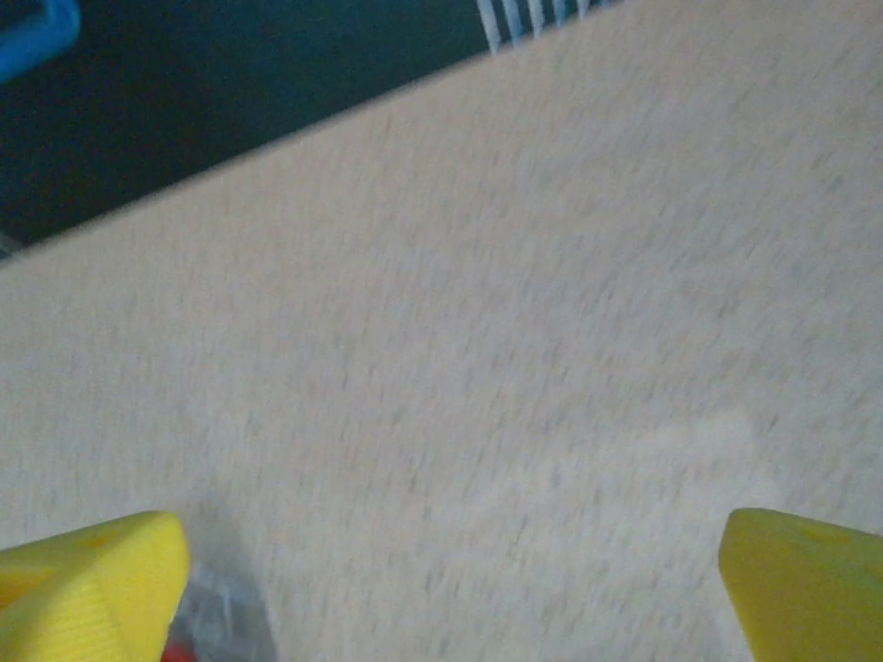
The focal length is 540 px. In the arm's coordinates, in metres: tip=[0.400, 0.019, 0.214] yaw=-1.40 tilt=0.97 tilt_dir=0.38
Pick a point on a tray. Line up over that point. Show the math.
Tray: at (262, 69)
Where the gripper would land: (575, 588)
Offset right in the image ≈ -0.190 m
Offset up in the image ≈ 0.370 m
Image right, in the arm's axes = (cos(yaw), sin(yaw)) = (cos(-1.40), sin(-1.40)) = (0.170, -0.985)
Image up, in the arm's axes = (-sin(yaw), cos(yaw)) = (0.985, 0.170)
Move = offset right × image right + offset up × image up = -0.190 × (0.170, -0.985) + 0.370 × (0.985, 0.170) = (0.332, 0.250) m
Target = tip + move = (0.400, 0.019) + (0.332, 0.250) = (0.732, 0.269) m
Length of the move = √(0.332² + 0.250²) = 0.416 m
Lined up already (within 0.02 m)? 0.416 ≥ 0.02, so no
